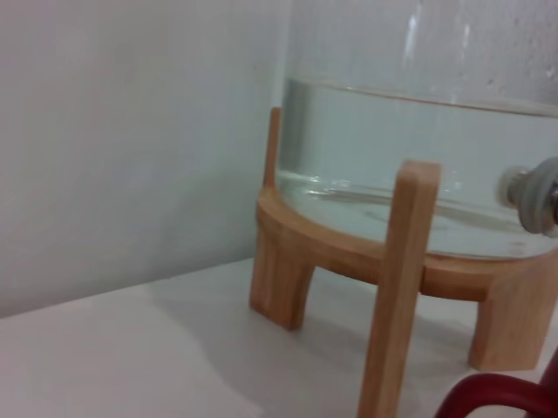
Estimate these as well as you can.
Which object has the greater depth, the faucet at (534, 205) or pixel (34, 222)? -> pixel (34, 222)
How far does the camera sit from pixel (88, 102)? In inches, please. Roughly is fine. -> 13
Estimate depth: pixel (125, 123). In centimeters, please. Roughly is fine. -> 36
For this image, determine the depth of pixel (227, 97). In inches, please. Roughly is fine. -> 16
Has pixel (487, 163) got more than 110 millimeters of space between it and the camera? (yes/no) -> yes
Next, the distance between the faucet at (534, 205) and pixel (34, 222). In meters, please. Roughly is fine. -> 0.28
